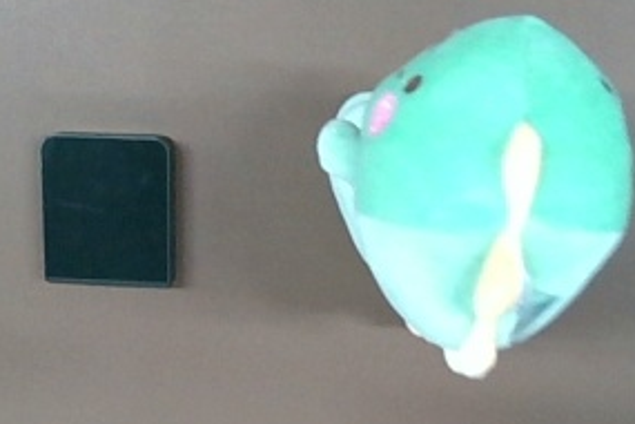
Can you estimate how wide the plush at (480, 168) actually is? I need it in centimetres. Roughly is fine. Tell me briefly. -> Measured across, the plush at (480, 168) comes to 11 cm.
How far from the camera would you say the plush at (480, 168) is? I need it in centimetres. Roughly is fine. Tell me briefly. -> The plush at (480, 168) appears at a camera distance of 30 cm.
